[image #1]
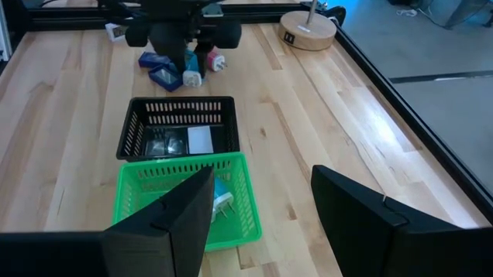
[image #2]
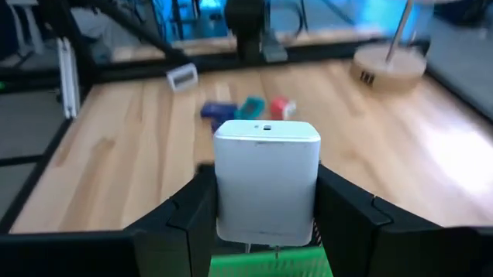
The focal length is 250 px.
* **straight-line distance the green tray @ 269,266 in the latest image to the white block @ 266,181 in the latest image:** 18 centimetres.
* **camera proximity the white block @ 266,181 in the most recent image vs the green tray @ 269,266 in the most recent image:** The white block.
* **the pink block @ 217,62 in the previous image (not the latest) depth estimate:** 51 centimetres.
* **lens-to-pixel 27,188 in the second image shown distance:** 36 centimetres.
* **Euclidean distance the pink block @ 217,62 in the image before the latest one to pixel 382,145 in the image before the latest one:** 34 centimetres.
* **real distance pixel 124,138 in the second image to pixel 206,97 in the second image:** 17 centimetres.
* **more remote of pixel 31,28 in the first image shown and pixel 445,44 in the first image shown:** Pixel 445,44 in the first image shown.
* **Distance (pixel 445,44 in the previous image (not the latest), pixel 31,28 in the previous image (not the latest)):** 321 centimetres.
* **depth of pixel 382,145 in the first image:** 43 centimetres.
